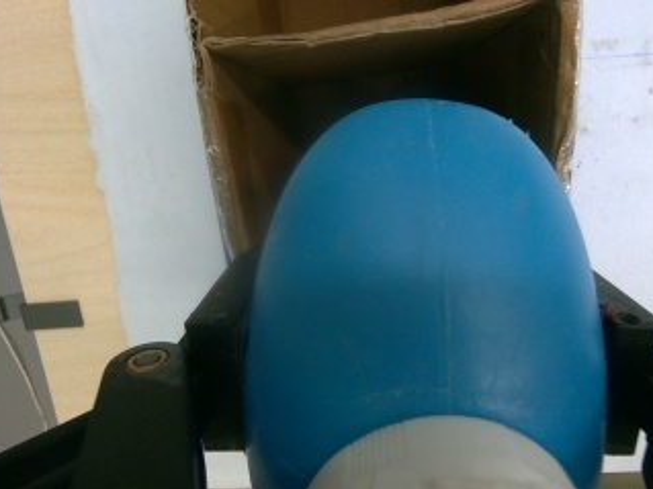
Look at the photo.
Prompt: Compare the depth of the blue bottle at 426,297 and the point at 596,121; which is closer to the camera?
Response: the blue bottle at 426,297

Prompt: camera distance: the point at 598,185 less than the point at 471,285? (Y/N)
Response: N

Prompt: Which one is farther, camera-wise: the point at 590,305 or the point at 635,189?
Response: the point at 635,189

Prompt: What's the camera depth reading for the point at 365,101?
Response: 0.273 m

